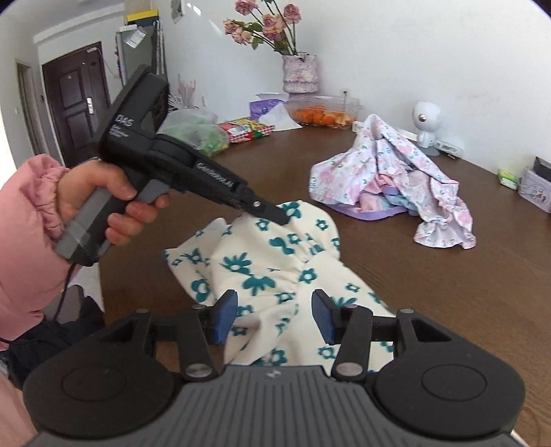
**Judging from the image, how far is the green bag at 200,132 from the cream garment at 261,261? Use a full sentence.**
From the green bag at 200,132 to the cream garment at 261,261 it is 0.47 meters.

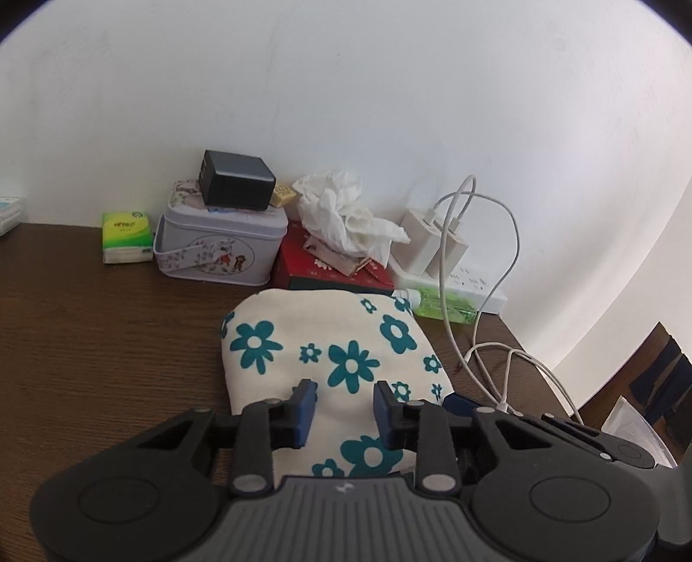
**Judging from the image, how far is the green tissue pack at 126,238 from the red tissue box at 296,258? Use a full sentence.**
From the green tissue pack at 126,238 to the red tissue box at 296,258 it is 0.15 meters.

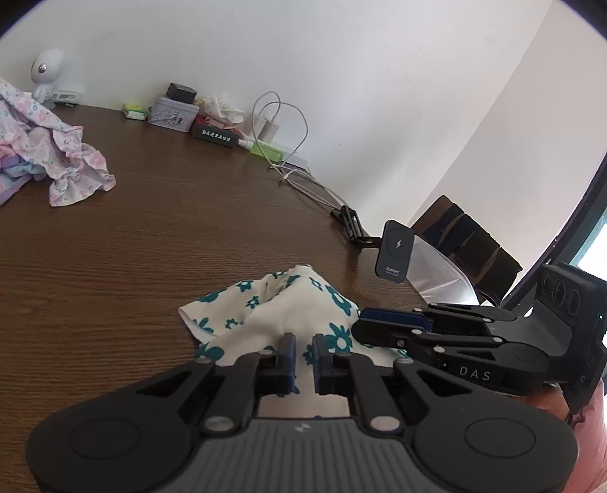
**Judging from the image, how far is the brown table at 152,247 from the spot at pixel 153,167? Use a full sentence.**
From the brown table at 152,247 to the spot at pixel 153,167 it is 0.19 meters.

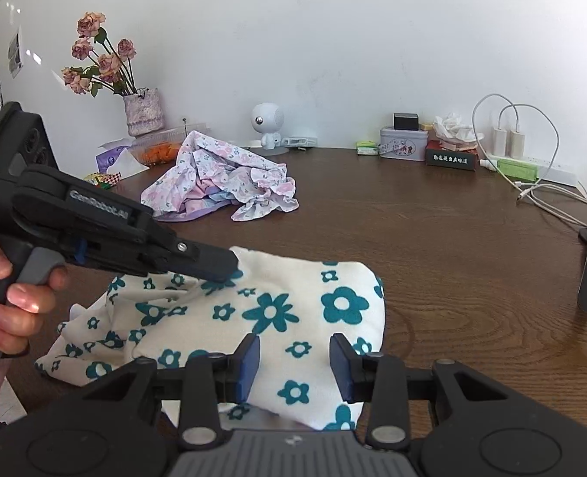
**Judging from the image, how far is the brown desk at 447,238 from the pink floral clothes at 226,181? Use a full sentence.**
From the brown desk at 447,238 to the pink floral clothes at 226,181 it is 0.34 meters.

